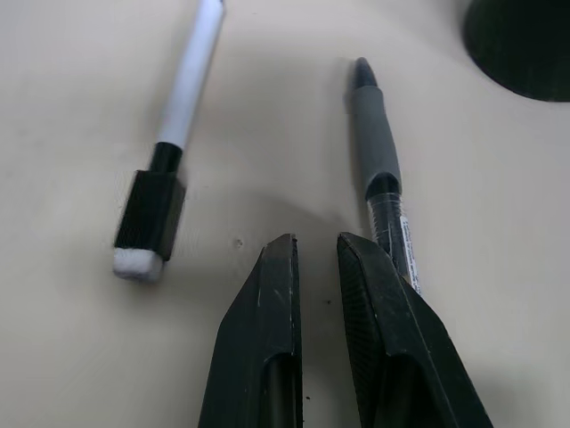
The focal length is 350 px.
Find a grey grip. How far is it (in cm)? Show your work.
Pixel: (372, 134)
Endpoints: (356, 142), (392, 135)
Apparent size = √((392 - 356)² + (142 - 135)²) = 37 px
Real size ≈ 1.1 cm
Depth = focal length × real size / apparent size = 350 × 1.1 / 37 = 10.4 cm
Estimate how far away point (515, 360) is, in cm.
9.3
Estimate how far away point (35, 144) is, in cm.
11.6
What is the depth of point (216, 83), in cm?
12.6
